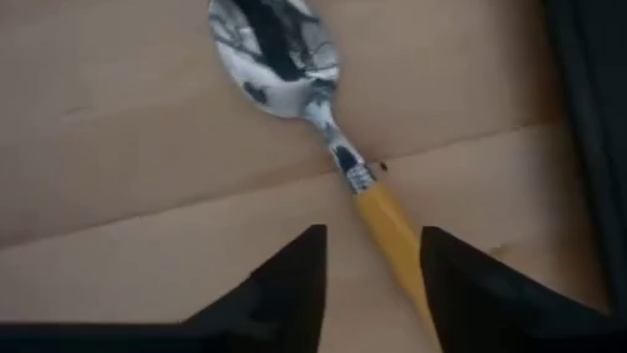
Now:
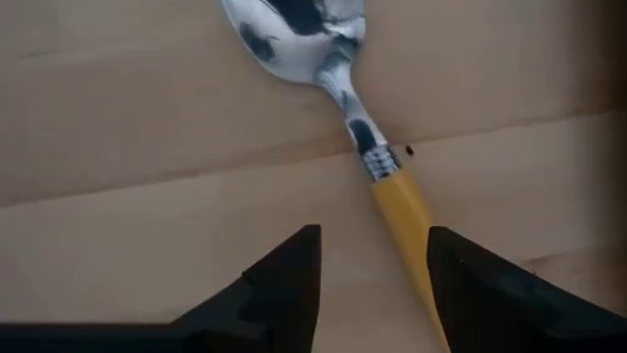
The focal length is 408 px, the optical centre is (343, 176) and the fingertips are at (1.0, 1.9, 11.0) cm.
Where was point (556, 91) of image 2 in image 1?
[498, 109]
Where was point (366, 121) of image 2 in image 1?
[346, 144]
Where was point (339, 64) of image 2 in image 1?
[321, 102]
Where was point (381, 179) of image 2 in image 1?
[361, 191]
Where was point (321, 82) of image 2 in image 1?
[306, 116]
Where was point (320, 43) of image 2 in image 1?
[303, 86]
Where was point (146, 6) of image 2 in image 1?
[160, 70]
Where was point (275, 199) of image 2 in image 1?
[274, 214]
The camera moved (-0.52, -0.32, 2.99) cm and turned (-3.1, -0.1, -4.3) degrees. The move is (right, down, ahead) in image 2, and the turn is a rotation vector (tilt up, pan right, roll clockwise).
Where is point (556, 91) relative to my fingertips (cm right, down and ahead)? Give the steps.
In image 1: (498, 109)
Lens distortion: small
With the camera's turn undone = (498, 109) rotated by (3.1, 0.1, 4.3) degrees = (506, 98)
Disparity in x = 506 − 556 = -50 px
Pixels from centre = 506 − 343 = 163 px
Depth = (focal length × move right − pixels from centre × move ahead) / disparity = (408 × (-0.52) − 163 × 2.99) / (-50) = (-212.16 − 487.37) / (-50) = -699.53 / (-50) = 14.0 cm
Right of the camera = (x − centre x) × depth / focal length = (556 − 343) × 14.0 / 408 = 7.3 cm
Down from the camera = (y − centre y) × depth / focal length = (91 − 176) × 14.0 / 408 = -2.9 cm
Offset = (right, down, depth) − fingertips = (7.3, -2.9, 14.0) − (1.0, 1.9, 11.0) = (6.3, -4.8, 3.0) cm
Is that point where the fingertips would close? no
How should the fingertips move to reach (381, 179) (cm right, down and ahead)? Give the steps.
In image 1: (361, 191)
Lens distortion: small
With the camera's turn undone = (361, 191) rotated by (3.1, 0.1, 4.3) degrees = (361, 170)
Disparity in x = 361 − 381 = -20 px
Pixels from centre = 361 − 343 = 18 px
Depth = (focal length × move right − pixels from centre × move ahead) / disparity = (408 × (-0.52) − 18 × 2.99) / (-20) = (-212.16 − 53.82) / (-20) = -265.98 / (-20) = 13.3 cm
Right of the camera = (x − centre x) × depth / focal length = (381 − 343) × 13.3 / 408 = 1.2 cm
Down from the camera = (y − centre y) × depth / focal length = (179 − 176) × 13.3 / 408 = 0.1 cm
Offset = (right, down, depth) − fingertips = (1.2, 0.1, 13.3) − (1.0, 1.9, 11.0) = (0.2, -1.8, 2.3) cm
Is that point where the fingertips would close? no
